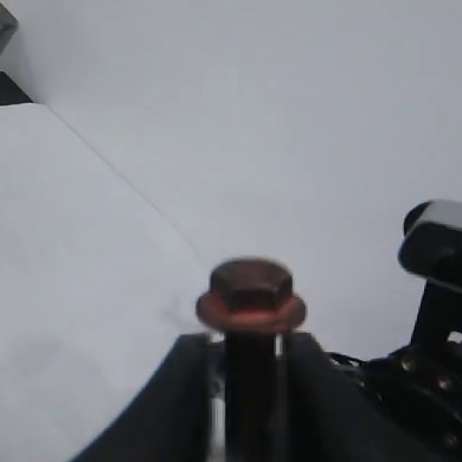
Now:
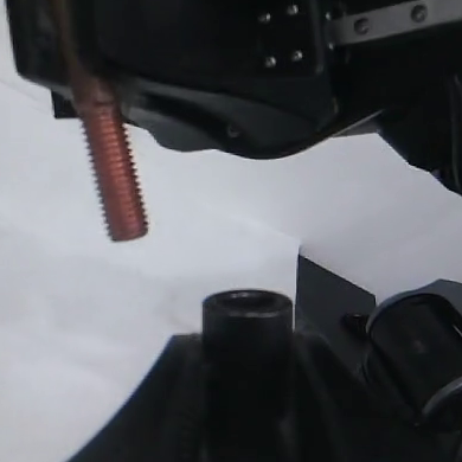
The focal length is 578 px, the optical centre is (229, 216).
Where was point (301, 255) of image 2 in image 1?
hidden
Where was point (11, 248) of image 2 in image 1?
[83, 343]
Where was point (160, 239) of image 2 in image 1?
hidden
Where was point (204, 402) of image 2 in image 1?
on the gripper
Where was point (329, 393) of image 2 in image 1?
on the gripper
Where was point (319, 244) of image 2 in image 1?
hidden
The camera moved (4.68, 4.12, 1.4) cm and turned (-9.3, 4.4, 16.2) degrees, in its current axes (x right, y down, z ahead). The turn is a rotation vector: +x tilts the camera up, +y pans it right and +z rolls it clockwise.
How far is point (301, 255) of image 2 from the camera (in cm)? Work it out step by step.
Same point in image 1: hidden, so can't triangulate
Depth by eye ≈ 80.0 cm
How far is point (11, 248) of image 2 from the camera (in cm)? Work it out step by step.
Same point in image 1: (83, 343)
Lens distortion: small
With the camera's turn undone = (83, 343) rotated by (9.3, -4.4, -16.2) degrees = (68, 291)
Parallax in x = 68 − 11 = 57 px
Pixels from centre = 68 − 229 = -161 px
Depth = (focal length × move right − pixels from centre × move ahead) ÷ parallax = (578 × 4.68 − (-161) × 1.4) ÷ 57 = (2705.04 − (-225.4)) ÷ 57 = 2930.44 ÷ 57 = 51.4 cm
